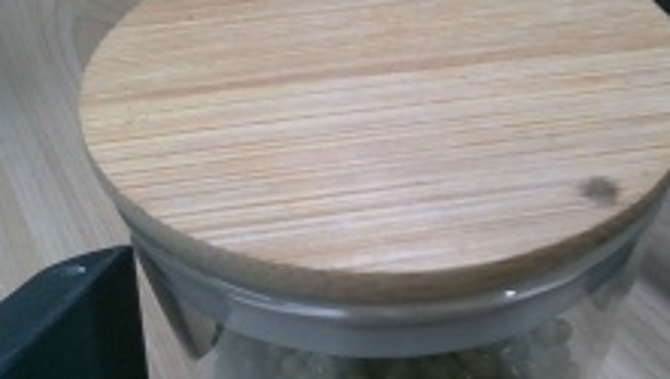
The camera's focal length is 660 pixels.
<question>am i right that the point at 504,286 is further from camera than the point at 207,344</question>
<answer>no</answer>
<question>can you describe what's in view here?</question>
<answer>a clear container with a light wooden lid fills most of the view, with some pale greenish bits visible inside. it sits on a wood-grain surface, and a dark gripper finger pokes in at the lower left.</answer>
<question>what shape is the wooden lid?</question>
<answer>it's round and flat, like a disc.</answer>
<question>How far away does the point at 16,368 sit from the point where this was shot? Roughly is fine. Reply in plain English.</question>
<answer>The depth at the point at 16,368 is 65 mm.</answer>
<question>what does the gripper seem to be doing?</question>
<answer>reaching for a lidded jar</answer>
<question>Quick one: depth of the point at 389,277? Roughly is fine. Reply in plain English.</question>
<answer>Relative to the camera, the point at 389,277 sits at a depth of 65 mm.</answer>
